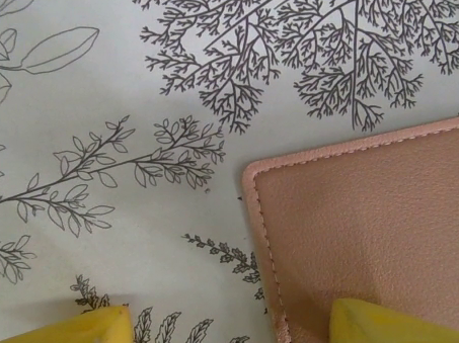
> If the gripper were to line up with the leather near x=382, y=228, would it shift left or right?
right
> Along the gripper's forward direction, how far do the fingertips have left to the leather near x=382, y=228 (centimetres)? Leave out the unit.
1.3
